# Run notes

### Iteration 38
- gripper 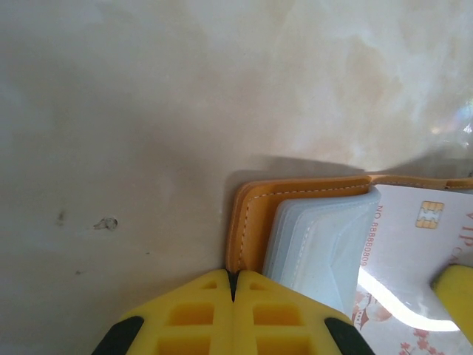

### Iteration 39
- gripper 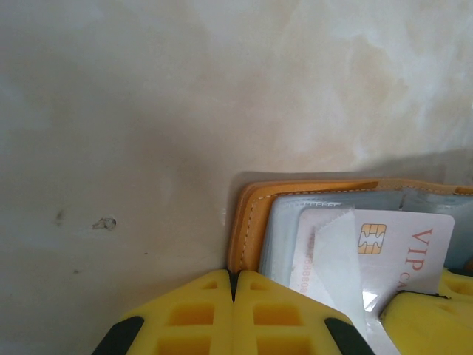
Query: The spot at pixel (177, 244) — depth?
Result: 8.1 cm
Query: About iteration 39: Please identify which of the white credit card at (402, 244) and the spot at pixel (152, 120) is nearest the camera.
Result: the spot at pixel (152, 120)
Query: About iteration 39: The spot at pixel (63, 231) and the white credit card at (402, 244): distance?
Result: 10.2 cm
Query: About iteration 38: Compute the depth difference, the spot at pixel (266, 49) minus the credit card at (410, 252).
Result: -4.2 cm
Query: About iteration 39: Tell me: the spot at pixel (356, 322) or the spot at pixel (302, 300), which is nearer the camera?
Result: the spot at pixel (302, 300)
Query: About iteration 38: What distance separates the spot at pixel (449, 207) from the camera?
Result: 11.1 cm
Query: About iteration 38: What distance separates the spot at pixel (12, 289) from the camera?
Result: 6.5 cm
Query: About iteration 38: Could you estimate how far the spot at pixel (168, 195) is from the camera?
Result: 7.6 cm
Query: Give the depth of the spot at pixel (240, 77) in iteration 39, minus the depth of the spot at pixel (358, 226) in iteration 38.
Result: -2.6 cm
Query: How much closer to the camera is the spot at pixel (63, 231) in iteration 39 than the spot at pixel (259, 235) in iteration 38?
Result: 2.3 cm
